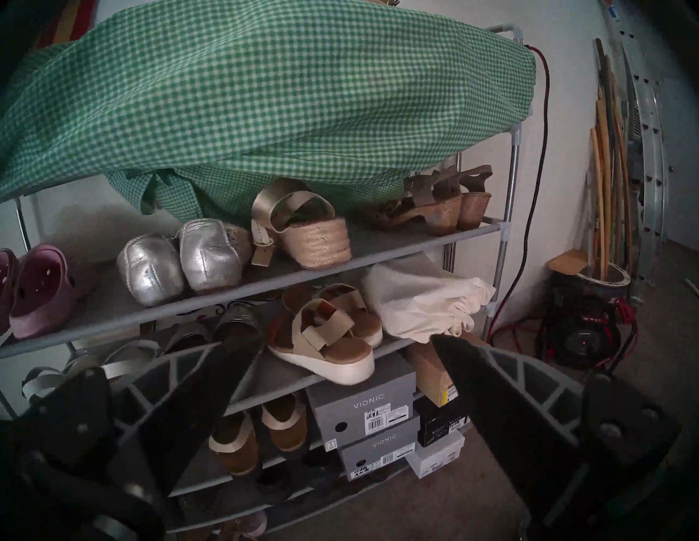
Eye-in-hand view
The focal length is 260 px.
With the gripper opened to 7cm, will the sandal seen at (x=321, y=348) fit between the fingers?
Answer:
No
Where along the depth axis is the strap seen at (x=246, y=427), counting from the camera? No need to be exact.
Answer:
Maybe 40cm.
